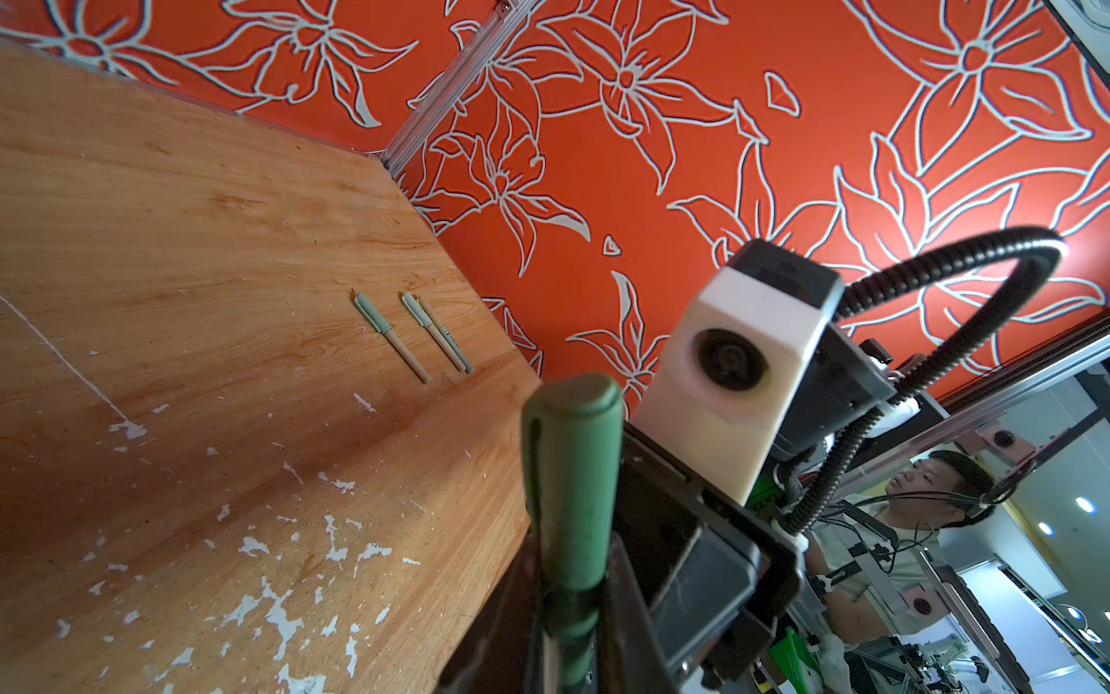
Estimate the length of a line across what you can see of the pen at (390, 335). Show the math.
Real size ≈ 13.7 cm
Edges: (355, 295), (429, 380)
Apparent size = sqrt((429 - 355)^2 + (380 - 295)^2) = 113 px
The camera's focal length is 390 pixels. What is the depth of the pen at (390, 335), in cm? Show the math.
Distance from the camera = focal length * real size / apparent size = 390 * 13.7 / 113 = 47.3 cm
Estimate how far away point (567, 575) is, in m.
0.071
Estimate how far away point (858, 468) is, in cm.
70.8
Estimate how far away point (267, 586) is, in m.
0.269
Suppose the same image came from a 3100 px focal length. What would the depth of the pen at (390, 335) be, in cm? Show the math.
Distance from the camera = focal length * real size / apparent size = 3100 * 13.7 / 113 = 375.8 cm
